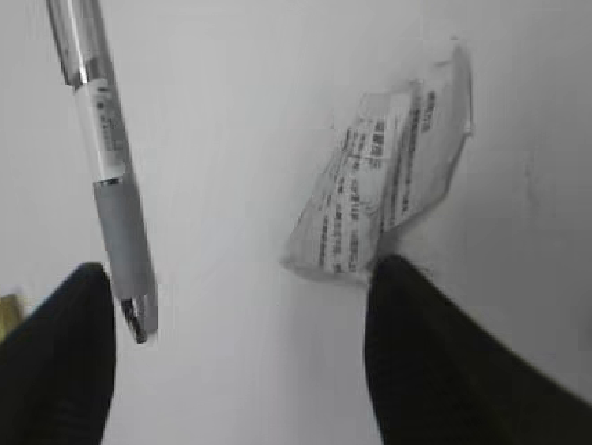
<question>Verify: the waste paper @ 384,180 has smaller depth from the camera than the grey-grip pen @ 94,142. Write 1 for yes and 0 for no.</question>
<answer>1</answer>
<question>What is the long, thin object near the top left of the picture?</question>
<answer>A pen</answer>
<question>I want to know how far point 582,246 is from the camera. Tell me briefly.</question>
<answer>Around 21.9 cm.</answer>
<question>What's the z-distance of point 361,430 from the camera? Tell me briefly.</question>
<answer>Roughly 23.1 cm from the viewpoint.</answer>
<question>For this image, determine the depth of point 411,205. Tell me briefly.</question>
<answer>Maybe 20.4 cm.</answer>
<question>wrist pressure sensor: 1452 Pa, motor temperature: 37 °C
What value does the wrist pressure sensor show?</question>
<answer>The wrist pressure sensor shows 1452 Pa.</answer>
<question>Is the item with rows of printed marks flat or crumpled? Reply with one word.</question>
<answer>Crumpled</answer>
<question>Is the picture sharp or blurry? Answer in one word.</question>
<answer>Blurry</answer>
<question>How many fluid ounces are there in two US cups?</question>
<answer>There are 16 US fluid ounces in two US cups.</answer>
